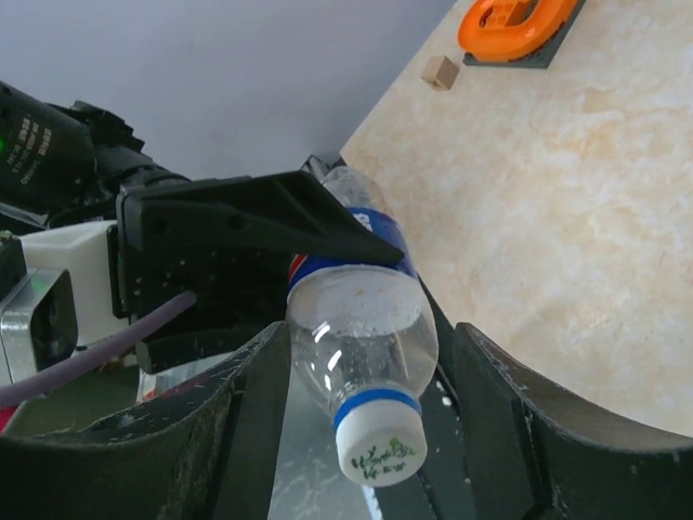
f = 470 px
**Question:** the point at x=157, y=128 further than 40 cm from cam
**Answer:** yes

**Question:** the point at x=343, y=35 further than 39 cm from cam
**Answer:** yes

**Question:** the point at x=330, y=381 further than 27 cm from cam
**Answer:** no

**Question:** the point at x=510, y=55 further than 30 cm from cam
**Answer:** yes

